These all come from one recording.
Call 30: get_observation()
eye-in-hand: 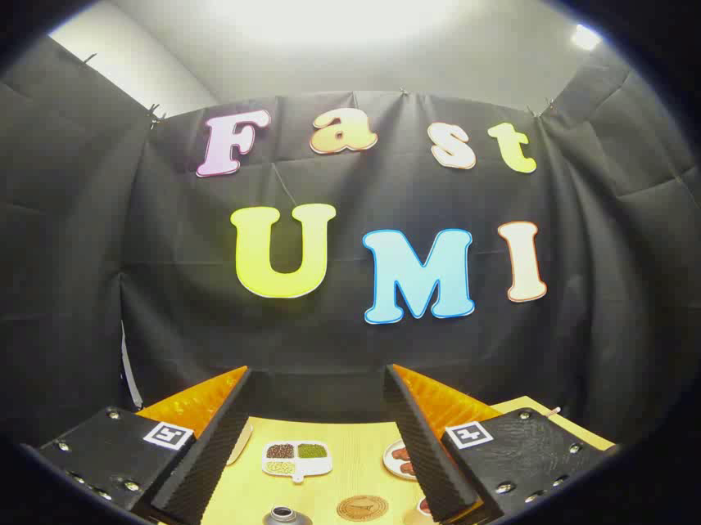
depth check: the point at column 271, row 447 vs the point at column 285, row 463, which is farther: the point at column 271, row 447
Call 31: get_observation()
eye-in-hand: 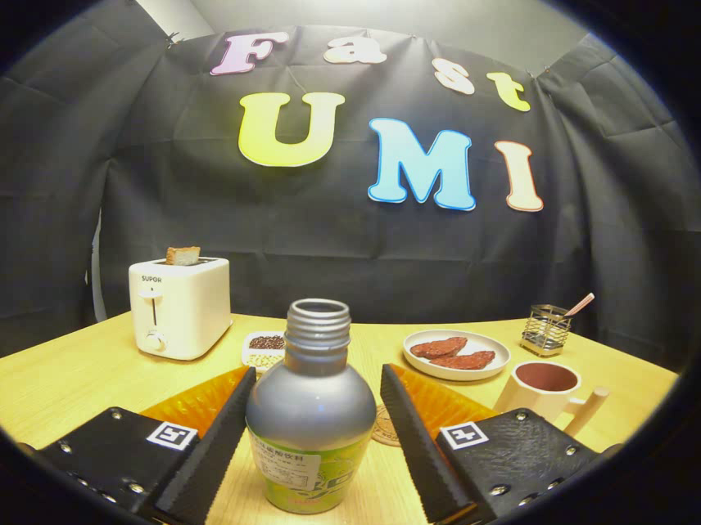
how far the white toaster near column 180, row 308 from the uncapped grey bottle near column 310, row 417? about 32.8 cm
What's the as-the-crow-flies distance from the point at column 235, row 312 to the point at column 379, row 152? about 63.9 cm
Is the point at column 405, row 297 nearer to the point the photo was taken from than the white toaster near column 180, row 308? no
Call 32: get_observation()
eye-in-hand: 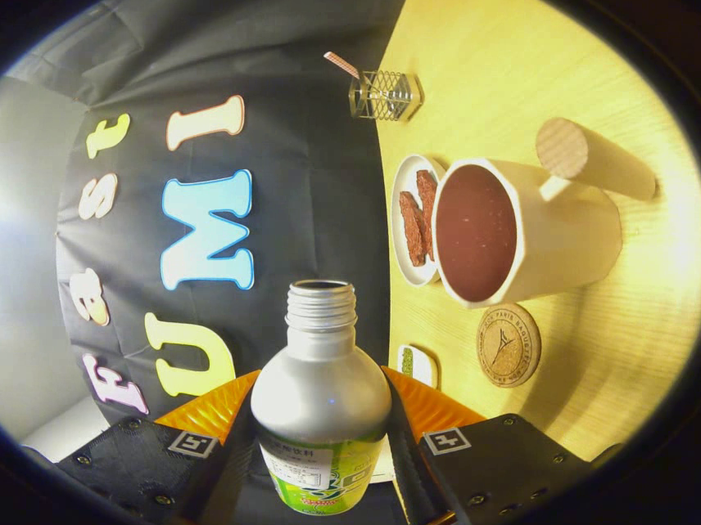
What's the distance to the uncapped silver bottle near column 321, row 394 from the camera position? about 9.0 cm
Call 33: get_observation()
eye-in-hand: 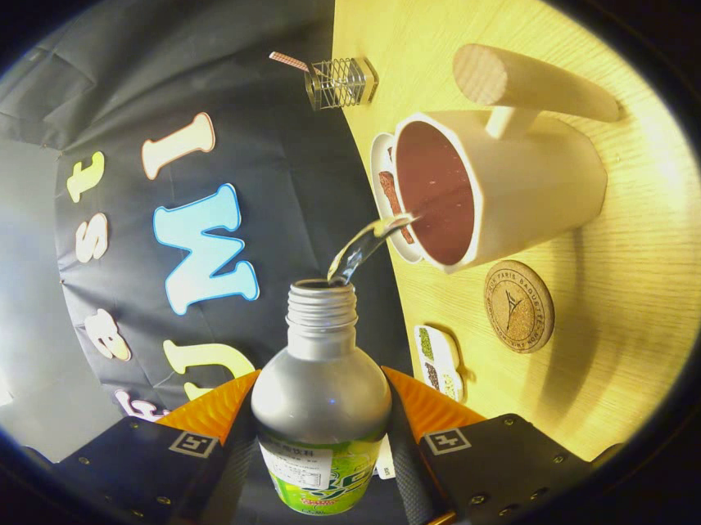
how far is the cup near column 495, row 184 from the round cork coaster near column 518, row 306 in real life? about 15.3 cm
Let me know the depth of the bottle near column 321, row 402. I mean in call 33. about 8.8 cm
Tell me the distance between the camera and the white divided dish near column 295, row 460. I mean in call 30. about 43.7 cm
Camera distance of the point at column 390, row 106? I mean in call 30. about 83.4 cm
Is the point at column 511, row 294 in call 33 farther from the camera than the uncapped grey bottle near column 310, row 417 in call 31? yes
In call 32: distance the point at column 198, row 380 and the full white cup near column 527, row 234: about 85.0 cm
